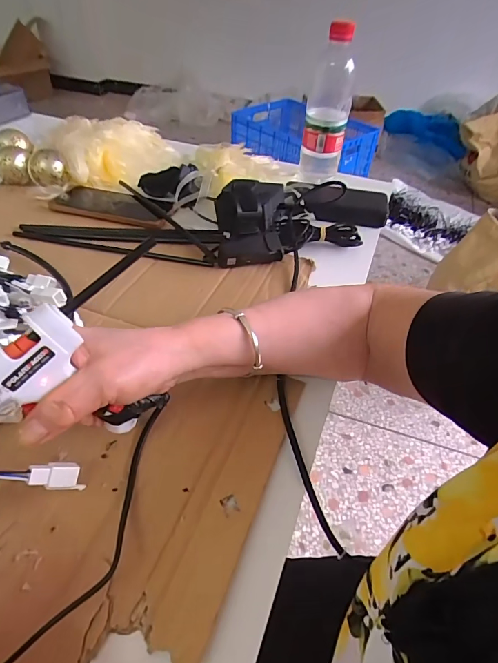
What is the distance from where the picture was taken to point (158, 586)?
0.799ft

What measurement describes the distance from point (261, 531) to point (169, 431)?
0.10 m

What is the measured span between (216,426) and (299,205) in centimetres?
35.0

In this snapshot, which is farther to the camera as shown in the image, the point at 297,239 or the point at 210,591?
the point at 297,239

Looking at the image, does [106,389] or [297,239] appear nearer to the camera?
[106,389]

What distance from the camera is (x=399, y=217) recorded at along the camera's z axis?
2.21 metres

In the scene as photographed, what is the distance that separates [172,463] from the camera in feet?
0.96

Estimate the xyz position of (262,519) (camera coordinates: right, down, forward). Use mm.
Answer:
(9, 132, 272)

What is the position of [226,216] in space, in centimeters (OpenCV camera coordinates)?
(-3.0, -15.4, 51.8)

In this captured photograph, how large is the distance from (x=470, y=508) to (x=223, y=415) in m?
0.18

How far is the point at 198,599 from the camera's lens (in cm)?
23.8

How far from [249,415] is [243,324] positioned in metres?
0.08

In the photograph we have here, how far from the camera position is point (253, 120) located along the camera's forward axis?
2225mm

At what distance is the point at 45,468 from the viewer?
0.26 metres

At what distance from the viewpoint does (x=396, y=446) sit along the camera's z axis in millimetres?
1191

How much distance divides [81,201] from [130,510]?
0.52 meters

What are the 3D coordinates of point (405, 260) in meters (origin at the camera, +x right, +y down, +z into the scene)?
(0.772, -0.348, 1.905)

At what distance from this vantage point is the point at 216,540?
0.26m

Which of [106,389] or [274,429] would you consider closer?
[106,389]

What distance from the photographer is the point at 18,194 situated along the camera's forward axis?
1.886 ft

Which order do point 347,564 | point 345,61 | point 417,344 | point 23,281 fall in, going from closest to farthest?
point 417,344 → point 23,281 → point 347,564 → point 345,61

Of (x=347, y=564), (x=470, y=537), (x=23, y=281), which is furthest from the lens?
(x=347, y=564)

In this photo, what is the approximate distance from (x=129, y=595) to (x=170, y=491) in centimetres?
6.5
